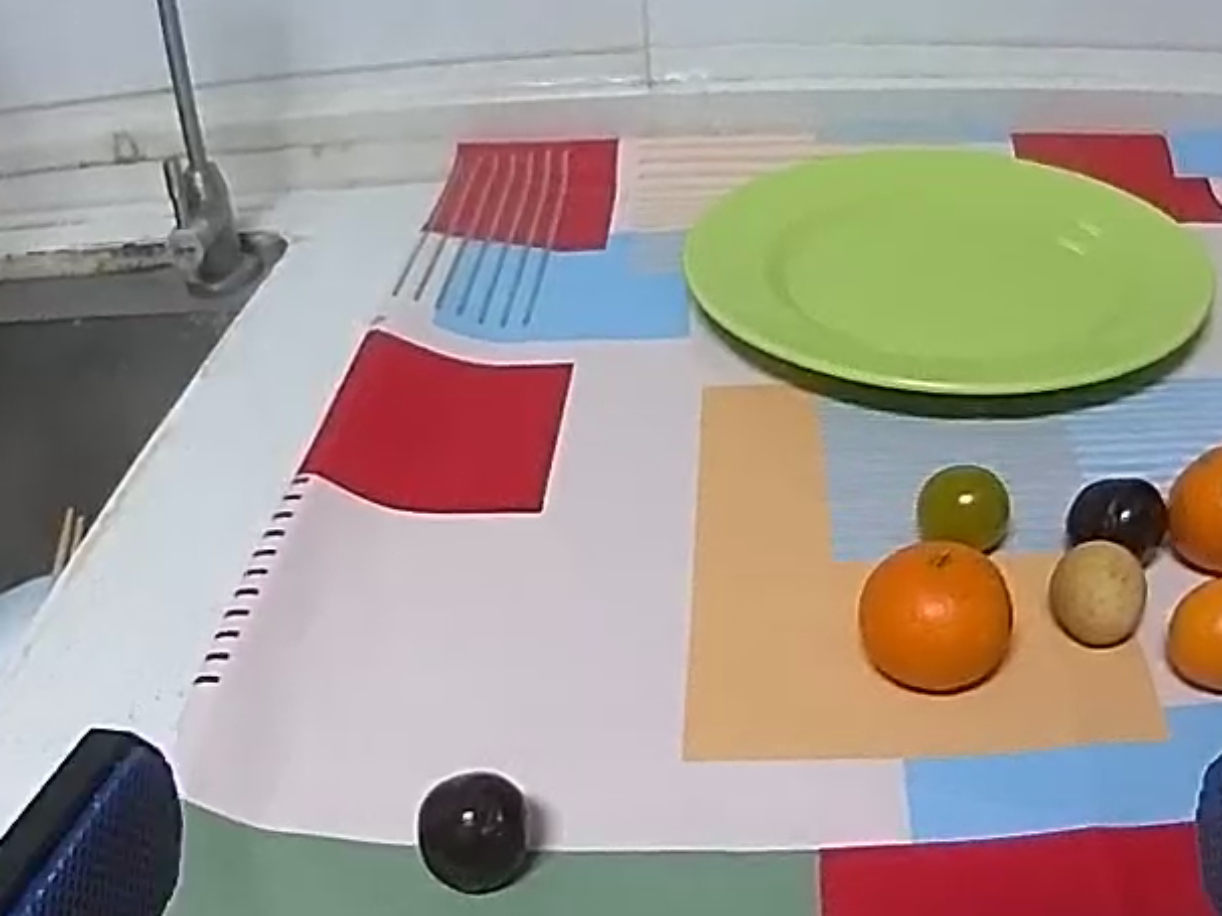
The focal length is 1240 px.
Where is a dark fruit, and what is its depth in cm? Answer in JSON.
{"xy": [1122, 510], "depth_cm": 34.2}
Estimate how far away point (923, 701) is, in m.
0.315
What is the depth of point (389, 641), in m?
0.343
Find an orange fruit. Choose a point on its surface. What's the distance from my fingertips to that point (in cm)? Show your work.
Where the fingertips would meet: pixel (686, 712), depth ≈ 13.1 cm
Orange fruit: pixel (931, 608), depth ≈ 30.7 cm
Ahead = object depth - fingertip depth = 30.7 - 13.1 = 17.6 cm
Right of the fingertips ≈ 6.2 cm
Down from the fingertips ≈ 2.1 cm
Total distance = √(ahead² + right² + down²) = √(17.6² + 6.2² + 2.1²) = 18.8 cm
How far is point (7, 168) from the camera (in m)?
0.659
